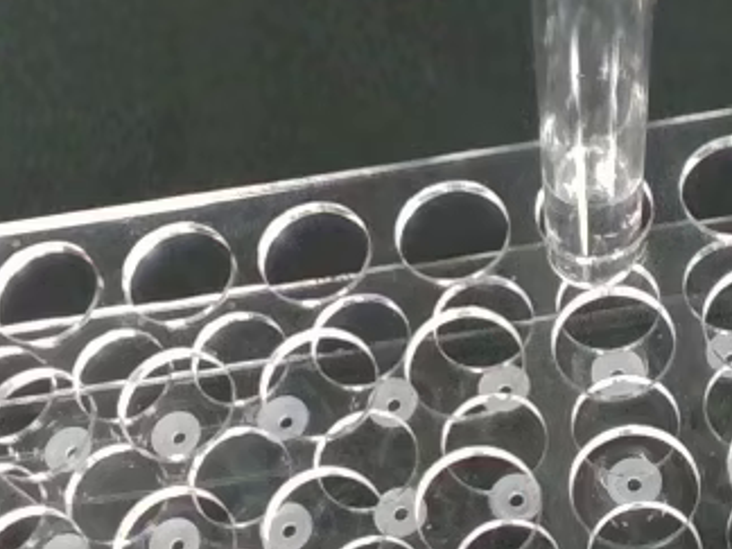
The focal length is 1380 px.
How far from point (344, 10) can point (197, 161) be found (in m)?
0.054

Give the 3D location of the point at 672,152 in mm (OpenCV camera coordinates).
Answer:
(51, -21, 230)

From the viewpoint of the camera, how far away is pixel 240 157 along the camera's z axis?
1.109ft

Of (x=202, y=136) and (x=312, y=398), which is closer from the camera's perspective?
(x=312, y=398)

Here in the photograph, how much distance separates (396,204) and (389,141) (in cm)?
9.5

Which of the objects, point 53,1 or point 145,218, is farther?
point 53,1

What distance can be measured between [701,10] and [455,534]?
142 mm

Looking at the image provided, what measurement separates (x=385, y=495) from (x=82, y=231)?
3.22 inches

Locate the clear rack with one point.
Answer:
[448,473]

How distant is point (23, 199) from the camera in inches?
13.64

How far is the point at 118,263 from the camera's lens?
24.6 cm

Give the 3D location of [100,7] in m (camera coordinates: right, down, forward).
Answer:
(-0.068, -0.069, 0.370)

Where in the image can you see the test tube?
[597,68]

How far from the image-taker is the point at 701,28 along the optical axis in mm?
325

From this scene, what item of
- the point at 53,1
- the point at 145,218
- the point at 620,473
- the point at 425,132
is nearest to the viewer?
the point at 145,218

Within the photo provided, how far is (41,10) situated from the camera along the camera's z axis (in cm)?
37.4

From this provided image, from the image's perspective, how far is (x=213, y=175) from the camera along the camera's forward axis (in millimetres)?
338

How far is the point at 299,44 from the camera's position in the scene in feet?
1.148

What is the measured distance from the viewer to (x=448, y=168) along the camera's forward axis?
236mm
